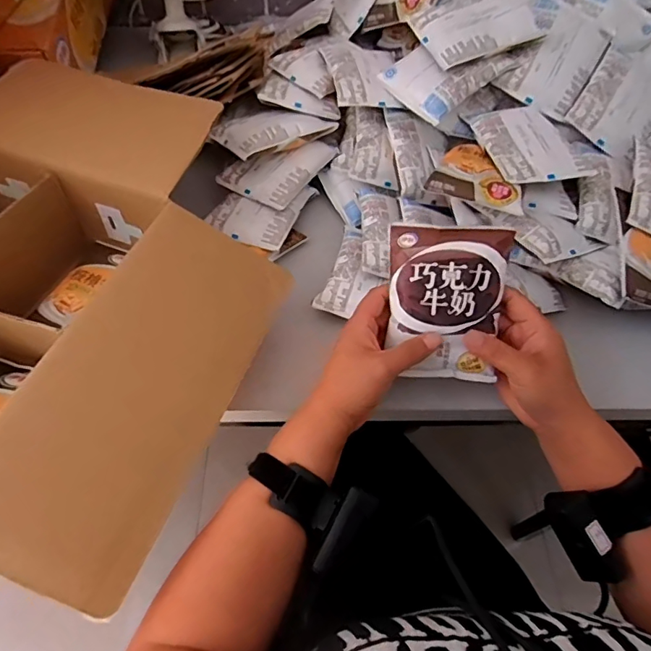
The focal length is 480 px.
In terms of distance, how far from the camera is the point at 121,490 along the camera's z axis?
1.073 feet

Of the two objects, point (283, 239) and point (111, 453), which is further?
point (283, 239)

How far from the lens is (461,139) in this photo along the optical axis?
0.571 m

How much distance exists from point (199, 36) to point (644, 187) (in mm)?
685

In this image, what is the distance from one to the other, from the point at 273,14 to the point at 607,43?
1.960 ft

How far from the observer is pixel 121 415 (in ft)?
1.133

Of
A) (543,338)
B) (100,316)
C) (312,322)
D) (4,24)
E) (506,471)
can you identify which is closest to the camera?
(100,316)

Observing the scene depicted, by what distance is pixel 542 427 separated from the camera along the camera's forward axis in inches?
16.04

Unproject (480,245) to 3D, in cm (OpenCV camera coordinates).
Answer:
(12.5, -6.4, 39.6)

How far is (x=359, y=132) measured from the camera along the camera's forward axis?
574 millimetres

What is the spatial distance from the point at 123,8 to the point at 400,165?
25.64 inches

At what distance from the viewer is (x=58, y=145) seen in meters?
0.467

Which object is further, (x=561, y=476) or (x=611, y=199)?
(x=611, y=199)

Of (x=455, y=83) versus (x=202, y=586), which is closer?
(x=202, y=586)

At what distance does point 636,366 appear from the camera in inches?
20.16

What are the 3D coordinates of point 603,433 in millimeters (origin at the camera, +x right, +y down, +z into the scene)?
(224, 87, 393)

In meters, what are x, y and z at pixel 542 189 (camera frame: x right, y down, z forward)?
(0.222, -0.139, 0.505)

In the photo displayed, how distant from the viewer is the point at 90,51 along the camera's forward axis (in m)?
0.733

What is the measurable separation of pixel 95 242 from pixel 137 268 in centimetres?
18.6

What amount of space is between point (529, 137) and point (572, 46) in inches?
5.41

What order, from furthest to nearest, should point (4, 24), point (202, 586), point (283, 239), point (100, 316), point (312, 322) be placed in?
point (4, 24)
point (283, 239)
point (312, 322)
point (100, 316)
point (202, 586)

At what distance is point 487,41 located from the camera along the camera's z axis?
52.8cm

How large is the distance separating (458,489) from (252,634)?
0.885 m
